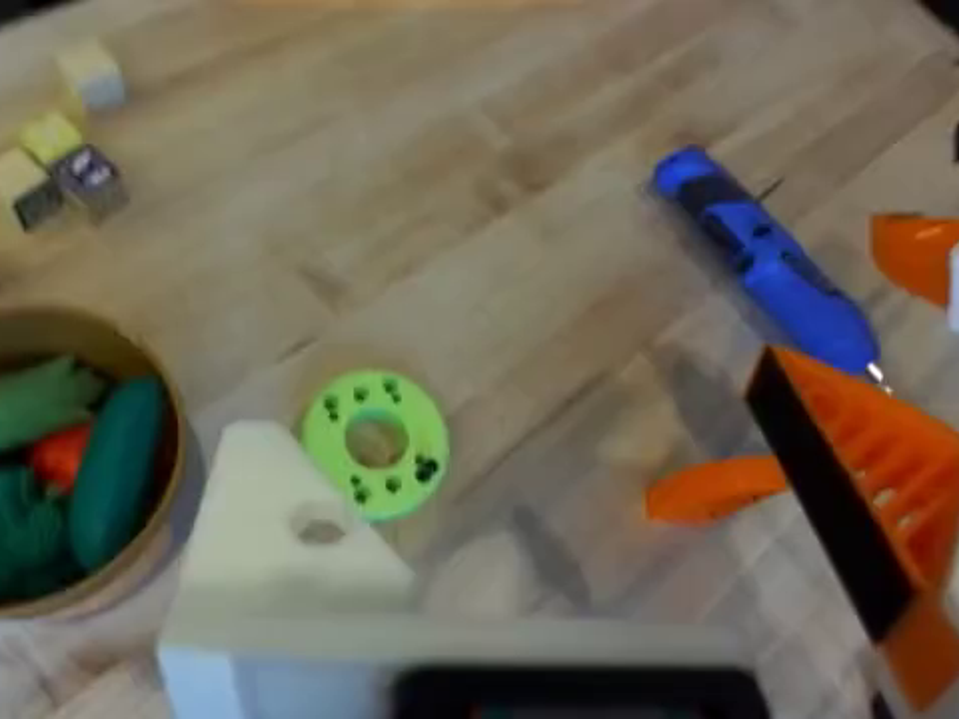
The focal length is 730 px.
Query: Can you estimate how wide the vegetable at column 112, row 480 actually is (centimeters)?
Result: approx. 2.9 cm
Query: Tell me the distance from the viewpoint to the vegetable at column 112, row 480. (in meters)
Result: approx. 0.315 m
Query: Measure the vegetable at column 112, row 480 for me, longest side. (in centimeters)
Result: approx. 8.6 cm
